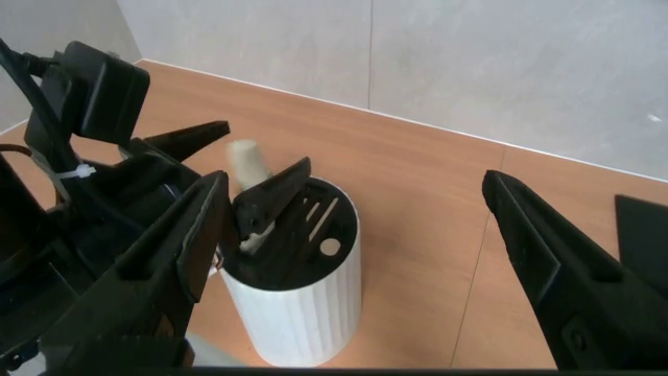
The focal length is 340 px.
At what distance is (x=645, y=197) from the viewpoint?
60.2 cm

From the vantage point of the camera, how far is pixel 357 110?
0.824 meters

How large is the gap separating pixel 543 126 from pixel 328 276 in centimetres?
56.2

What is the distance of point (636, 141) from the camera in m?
0.592

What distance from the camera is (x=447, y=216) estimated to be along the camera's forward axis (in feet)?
2.049

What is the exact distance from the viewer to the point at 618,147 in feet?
2.005

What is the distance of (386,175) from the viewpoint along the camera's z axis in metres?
0.701

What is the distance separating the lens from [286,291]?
0.301 metres

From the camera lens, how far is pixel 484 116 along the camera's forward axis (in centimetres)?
68.7

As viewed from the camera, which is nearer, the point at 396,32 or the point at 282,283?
the point at 282,283

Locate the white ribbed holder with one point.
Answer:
(303,303)

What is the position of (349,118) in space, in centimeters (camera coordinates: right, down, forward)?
(3.7, -16.6, 80.9)

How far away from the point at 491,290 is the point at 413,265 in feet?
0.391

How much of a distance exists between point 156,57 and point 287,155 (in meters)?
0.629

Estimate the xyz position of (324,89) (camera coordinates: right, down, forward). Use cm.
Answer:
(-2.3, -24.2, 83.1)

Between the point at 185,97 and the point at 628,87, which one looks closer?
the point at 628,87

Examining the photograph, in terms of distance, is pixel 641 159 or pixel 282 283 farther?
pixel 641 159

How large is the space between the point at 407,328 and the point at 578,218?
37.1 cm
